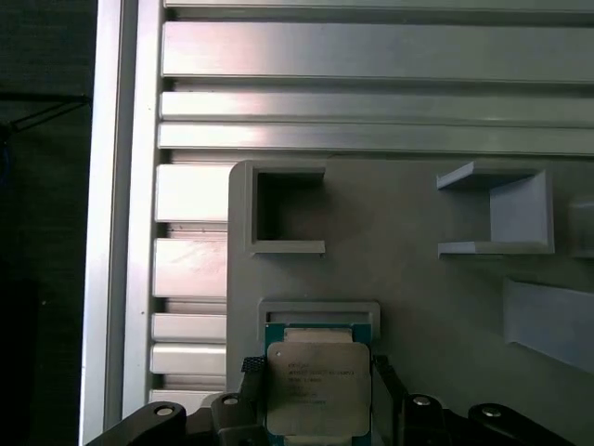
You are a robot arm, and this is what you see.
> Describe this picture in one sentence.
A black gripper has a computer processor between its fingers above a grey fixture with raised holders, which sits on a ridged metal surface.
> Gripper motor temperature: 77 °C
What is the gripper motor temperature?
The gripper motor temperature is 77 °C.
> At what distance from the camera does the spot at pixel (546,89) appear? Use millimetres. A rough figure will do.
200 millimetres.
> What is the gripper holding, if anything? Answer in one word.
CPU
